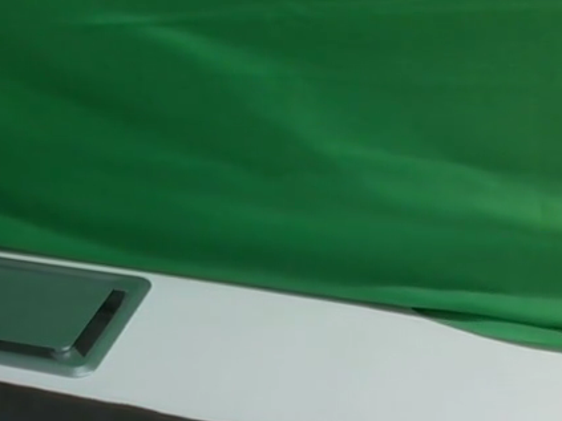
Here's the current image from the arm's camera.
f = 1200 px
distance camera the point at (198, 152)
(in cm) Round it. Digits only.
77
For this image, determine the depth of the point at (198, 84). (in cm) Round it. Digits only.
75
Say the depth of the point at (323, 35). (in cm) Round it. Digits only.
71
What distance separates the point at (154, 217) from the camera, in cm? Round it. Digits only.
79
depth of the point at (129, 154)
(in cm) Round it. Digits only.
78
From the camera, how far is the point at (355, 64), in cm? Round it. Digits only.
72
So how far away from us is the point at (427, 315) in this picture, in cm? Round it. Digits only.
74
